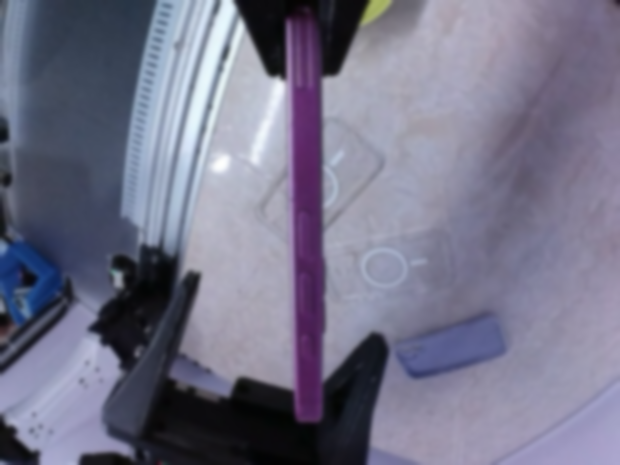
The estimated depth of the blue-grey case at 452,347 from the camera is sixteen inches.
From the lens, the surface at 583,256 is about twelve inches away.
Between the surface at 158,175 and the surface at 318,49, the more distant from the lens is the surface at 158,175.
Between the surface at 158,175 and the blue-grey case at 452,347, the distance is eighteen inches.
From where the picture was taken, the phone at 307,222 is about three inches away.
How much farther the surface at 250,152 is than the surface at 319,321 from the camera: twelve inches.
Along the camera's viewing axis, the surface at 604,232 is eleven inches out.
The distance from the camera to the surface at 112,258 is twenty-one inches.
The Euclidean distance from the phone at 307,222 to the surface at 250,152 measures thirteen inches.
